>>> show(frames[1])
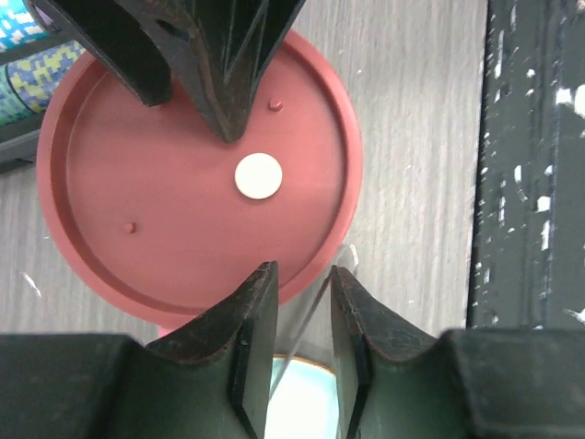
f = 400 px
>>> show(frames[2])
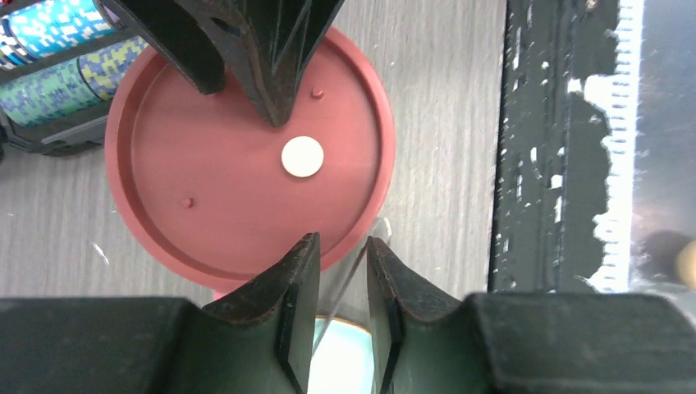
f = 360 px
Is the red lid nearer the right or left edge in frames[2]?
left
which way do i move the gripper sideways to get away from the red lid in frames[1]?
right
